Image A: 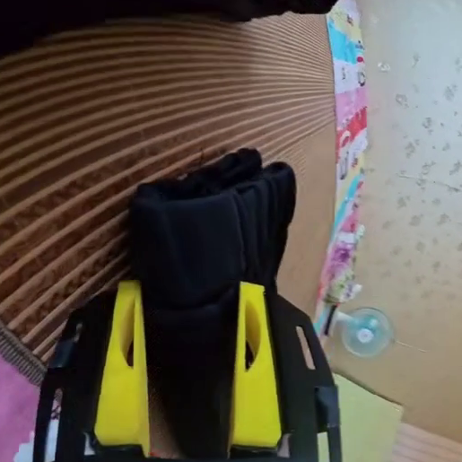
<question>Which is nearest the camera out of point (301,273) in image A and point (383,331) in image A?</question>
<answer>point (301,273) in image A</answer>
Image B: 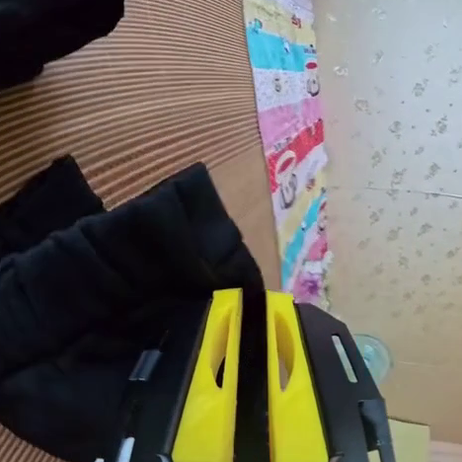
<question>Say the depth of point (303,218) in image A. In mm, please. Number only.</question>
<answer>574</answer>
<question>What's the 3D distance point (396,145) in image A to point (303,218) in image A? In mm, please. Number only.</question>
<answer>1117</answer>
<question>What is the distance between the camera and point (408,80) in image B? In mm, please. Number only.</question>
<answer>1042</answer>
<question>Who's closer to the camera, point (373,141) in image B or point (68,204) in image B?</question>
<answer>point (68,204) in image B</answer>
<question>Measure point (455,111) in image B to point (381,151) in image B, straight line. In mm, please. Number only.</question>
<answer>422</answer>
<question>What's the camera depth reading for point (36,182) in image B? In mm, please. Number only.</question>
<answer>227</answer>
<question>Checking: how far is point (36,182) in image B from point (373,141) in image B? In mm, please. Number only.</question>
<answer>1381</answer>
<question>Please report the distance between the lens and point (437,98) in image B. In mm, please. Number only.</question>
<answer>1009</answer>
